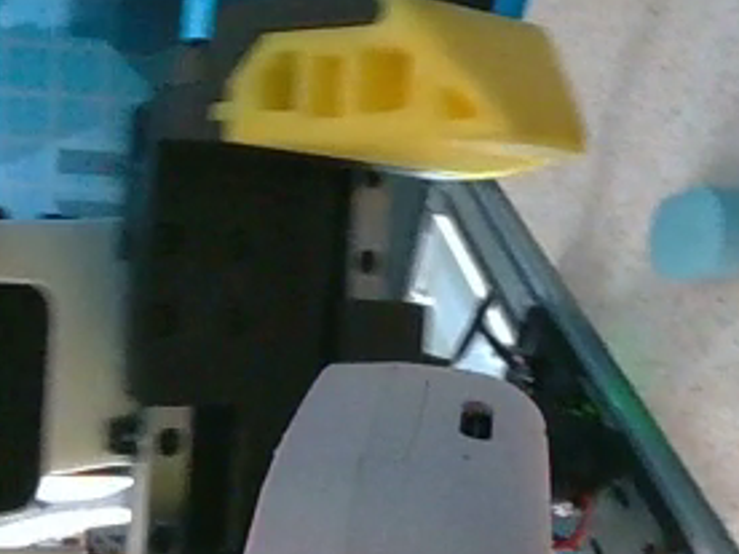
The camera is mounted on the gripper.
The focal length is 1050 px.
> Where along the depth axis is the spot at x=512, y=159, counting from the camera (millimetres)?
169 millimetres
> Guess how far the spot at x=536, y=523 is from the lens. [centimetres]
8.5 centimetres
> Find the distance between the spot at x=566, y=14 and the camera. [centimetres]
64.3 centimetres
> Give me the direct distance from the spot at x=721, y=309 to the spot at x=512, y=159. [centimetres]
34.4 centimetres
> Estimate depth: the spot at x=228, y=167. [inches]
8.3 inches
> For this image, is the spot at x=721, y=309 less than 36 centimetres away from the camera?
No
